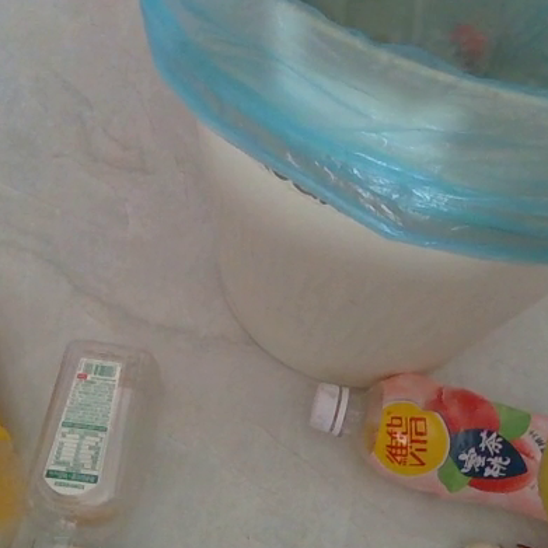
[request] If the pink bottle seen at <439, 439> is dragged toward the white cap seen at <330, 402>, which side of the pink bottle seen at <439, 439> trails, left or right?
A: left B: right
[reply] B: right
[request] To approach the pink bottle seen at <439, 439> from its side facing toward the gripper, should you come in from the left or right, in the camera's view?
A: left B: right
[reply] A: left
